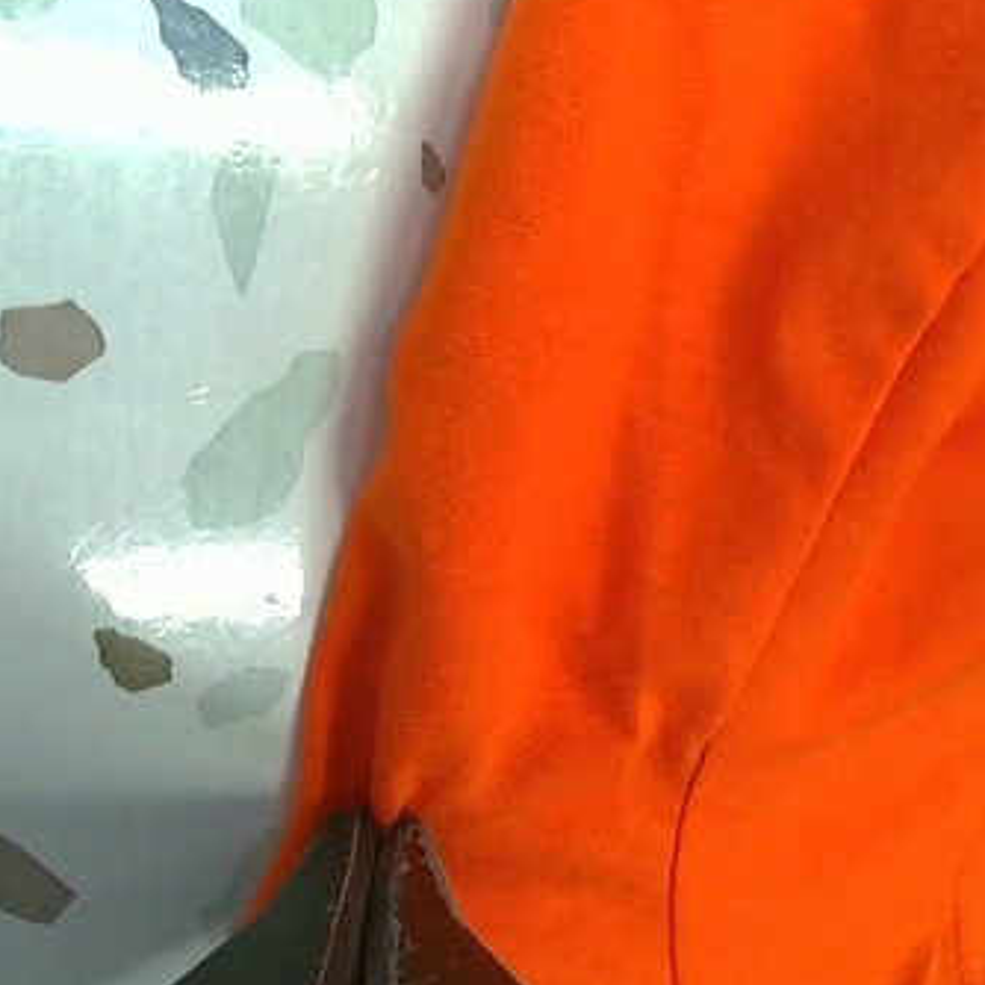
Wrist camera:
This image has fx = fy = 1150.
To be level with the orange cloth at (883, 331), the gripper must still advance 5 centimetres.
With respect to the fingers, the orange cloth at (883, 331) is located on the right.
